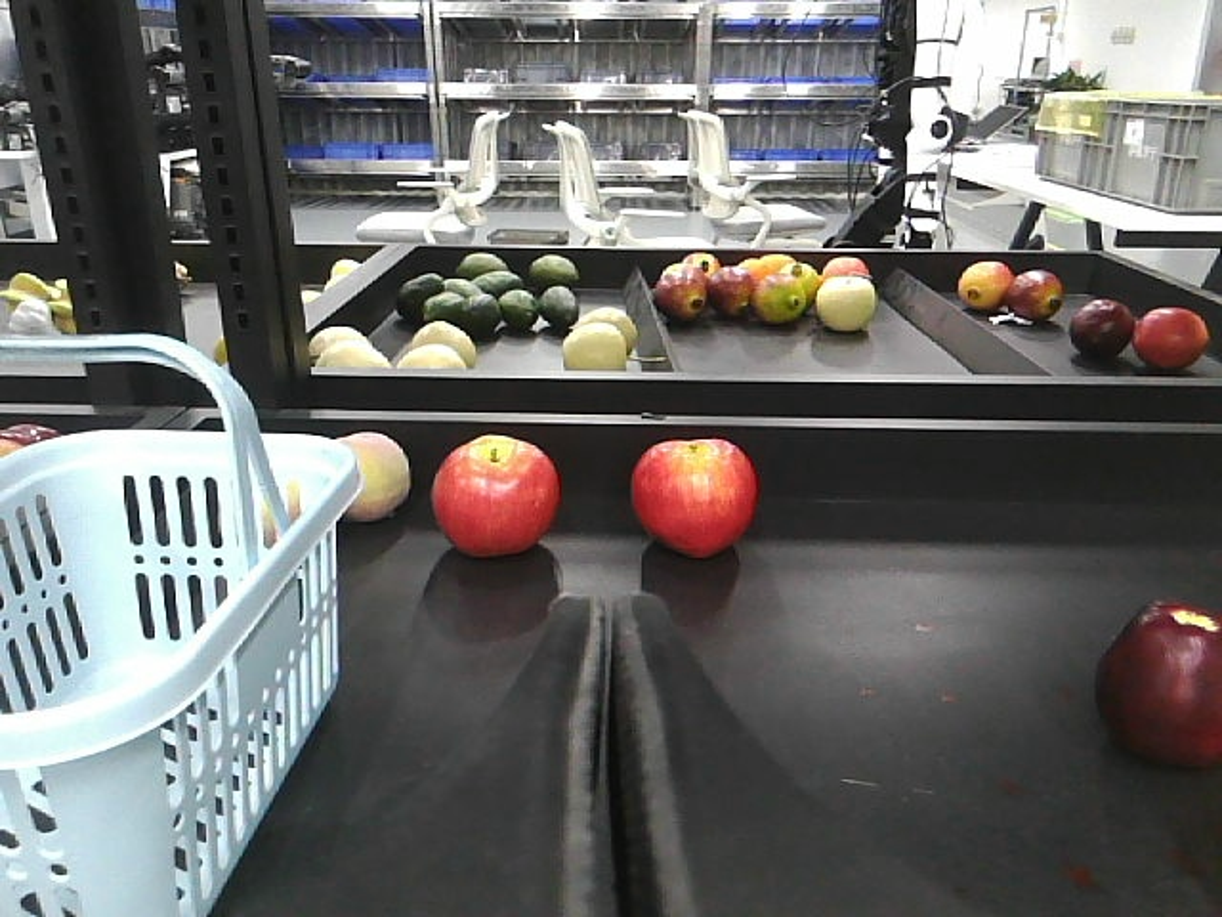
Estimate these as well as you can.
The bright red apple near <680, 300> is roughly 7.5 cm across.
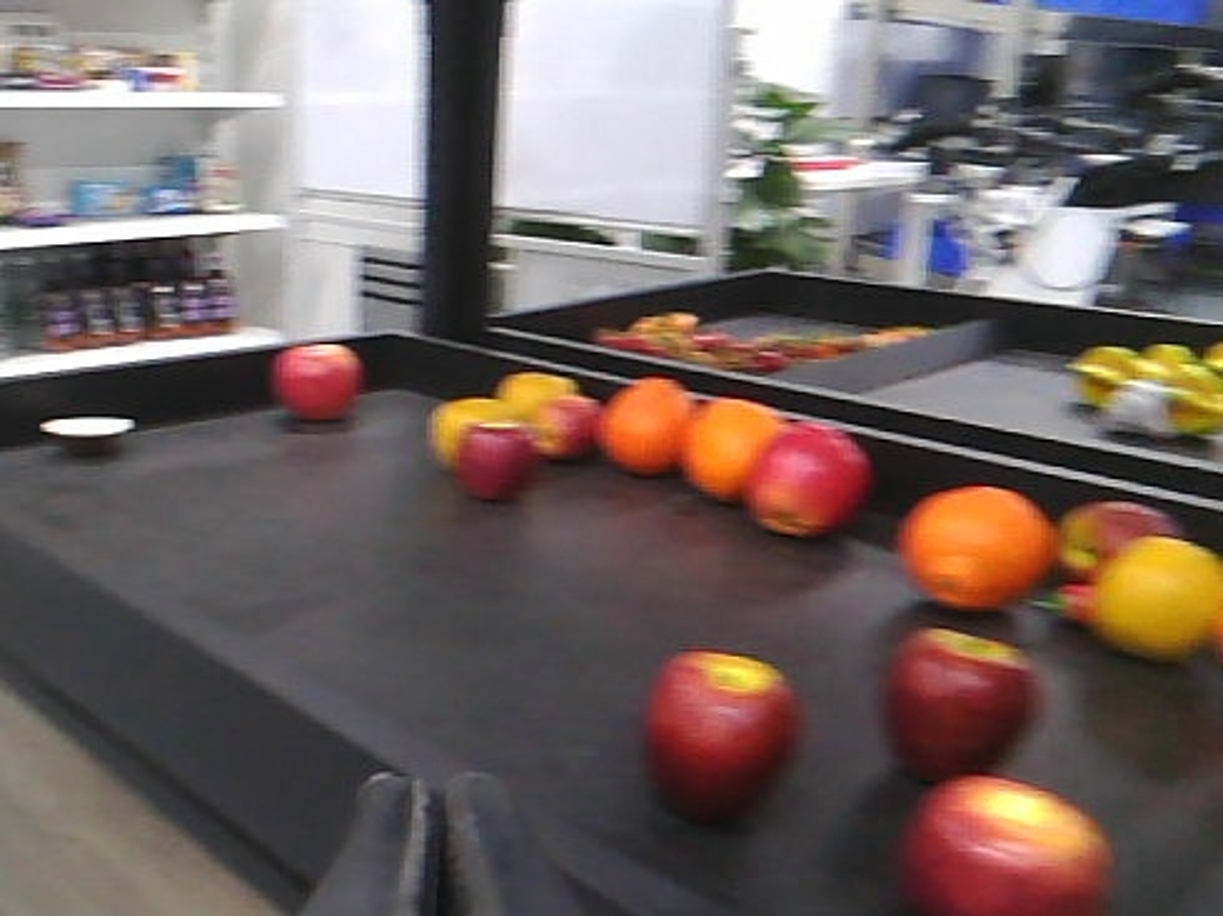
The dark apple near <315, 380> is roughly 9.9 cm across.
